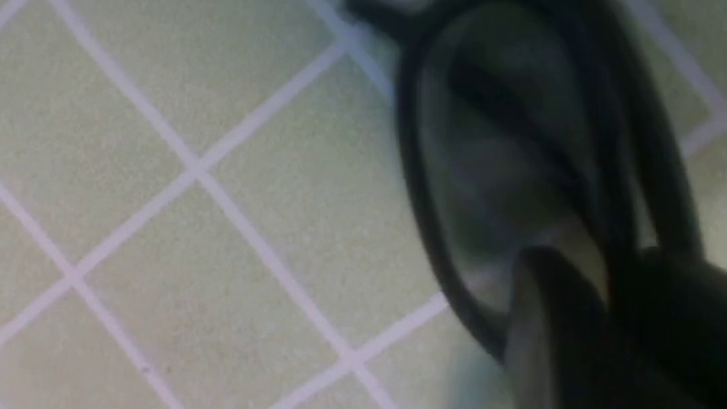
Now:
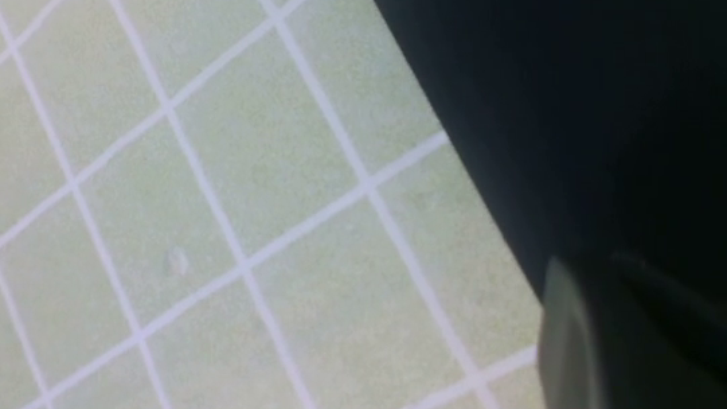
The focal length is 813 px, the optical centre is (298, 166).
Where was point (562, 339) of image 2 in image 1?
on the gripper
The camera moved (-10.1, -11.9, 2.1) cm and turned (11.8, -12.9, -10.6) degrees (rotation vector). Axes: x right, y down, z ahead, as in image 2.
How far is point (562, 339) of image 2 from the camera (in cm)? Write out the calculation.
Match in image 1: it moves with the camera, so can't triangulate
Depth ≈ 10.9 cm
